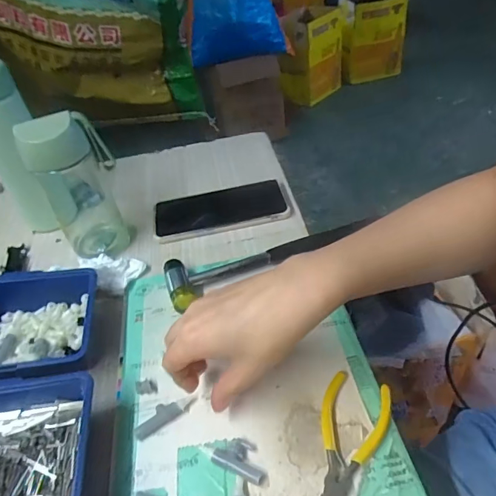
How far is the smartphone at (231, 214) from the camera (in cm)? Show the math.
Edges: (154, 225), (289, 198)
Physical size parallel to the image plane ≈ 16.9 cm
Apparent size = sqrt((289 - 154)^2 + (225 - 198)^2) = 138 px
Focal length ≈ 410 px
Depth = focal length * physical size / apparent size = 410 * 16.9 / 138 = 50.2 cm
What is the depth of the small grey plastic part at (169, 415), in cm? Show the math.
Edges: (134, 436), (196, 395)
Physical size parallel to the image plane ≈ 5.8 cm
Apparent size = sqrt((196 - 134)^2 + (436 - 395)^2) = 74 px
Depth = focal length * physical size / apparent size = 410 * 5.8 / 74 = 32.1 cm
